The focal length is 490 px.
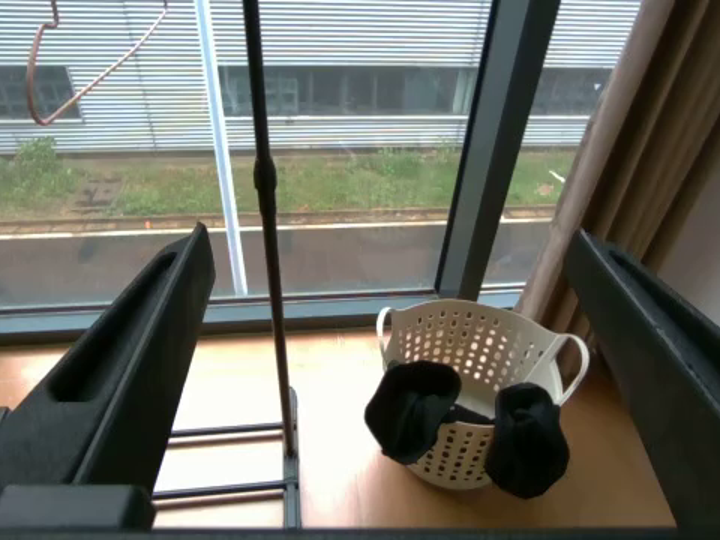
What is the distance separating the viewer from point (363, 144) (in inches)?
51.24

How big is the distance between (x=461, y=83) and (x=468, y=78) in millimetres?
21

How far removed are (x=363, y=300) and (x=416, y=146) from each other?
0.527 meters

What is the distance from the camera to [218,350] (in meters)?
1.404

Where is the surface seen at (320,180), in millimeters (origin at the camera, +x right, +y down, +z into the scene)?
(-109, -248, 1349)

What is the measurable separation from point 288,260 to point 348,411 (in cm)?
50.0

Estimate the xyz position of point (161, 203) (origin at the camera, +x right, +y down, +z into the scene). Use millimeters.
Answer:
(-537, -181, 1307)

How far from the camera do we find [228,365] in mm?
1366

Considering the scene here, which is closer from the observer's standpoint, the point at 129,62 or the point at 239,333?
the point at 129,62

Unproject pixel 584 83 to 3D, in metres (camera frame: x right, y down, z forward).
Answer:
(0.569, -0.474, 1.226)

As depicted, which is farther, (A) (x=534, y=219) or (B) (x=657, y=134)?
(A) (x=534, y=219)

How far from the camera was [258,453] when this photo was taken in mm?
1178

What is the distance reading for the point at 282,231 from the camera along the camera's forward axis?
1435 millimetres

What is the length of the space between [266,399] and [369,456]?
1.028 feet

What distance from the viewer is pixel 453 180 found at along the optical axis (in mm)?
1425

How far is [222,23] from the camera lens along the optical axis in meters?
1.055

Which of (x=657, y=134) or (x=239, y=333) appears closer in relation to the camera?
(x=657, y=134)

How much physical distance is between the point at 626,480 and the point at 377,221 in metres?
0.962

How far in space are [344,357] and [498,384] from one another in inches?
17.73

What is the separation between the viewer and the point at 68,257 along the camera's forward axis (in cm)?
136.6

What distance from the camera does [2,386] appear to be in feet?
4.082
